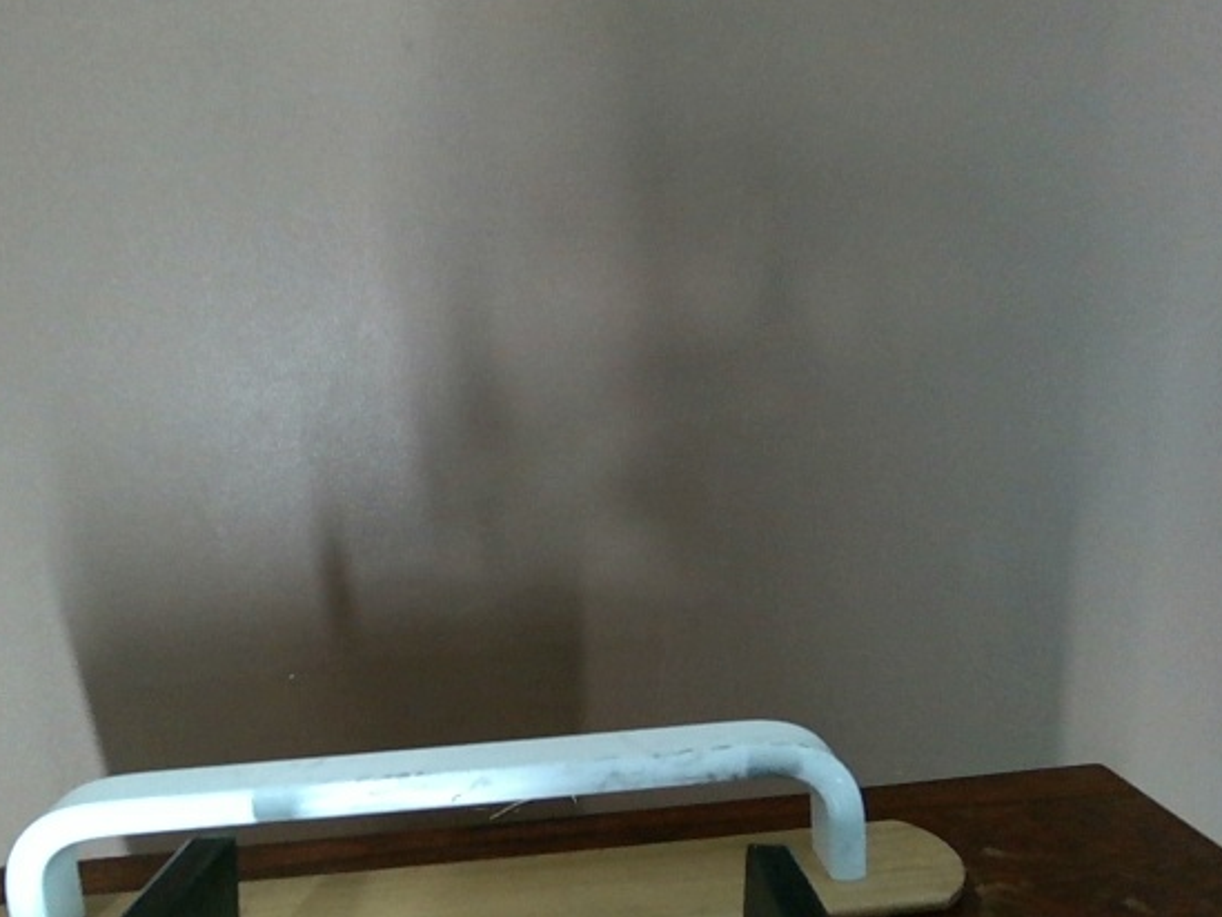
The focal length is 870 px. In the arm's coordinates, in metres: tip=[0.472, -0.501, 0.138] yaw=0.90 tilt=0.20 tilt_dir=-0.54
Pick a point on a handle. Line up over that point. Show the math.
Handle: pixel (430, 784)
Where the gripper would land: (505, 594)
Gap right in the image: about -0.011 m
Gap up in the image: about 0.014 m (measured parallel to the ground, though from here the point appears below the landing spot)
Image right, in the arm's axes = (cos(yaw), sin(yaw)) = (cos(0.90), sin(0.90)) = (0.622, 0.783)
Image up, in the arm's axes = (-sin(yaw), cos(yaw)) = (-0.783, 0.622)
Move = gap right * image right + gap up * image up = -0.011 * (0.622, 0.783) + 0.014 * (-0.783, 0.622) = (-0.018, 0.000) m
Target = tip + move = (0.472, -0.501) + (-0.018, 0.000) = (0.454, -0.501) m
Distance to move = sqrt((-0.018)^2 + 0.000^2) = 0.018 m
Lined up before moving (within 0.02 m)? 0.018 < 0.02, so yes
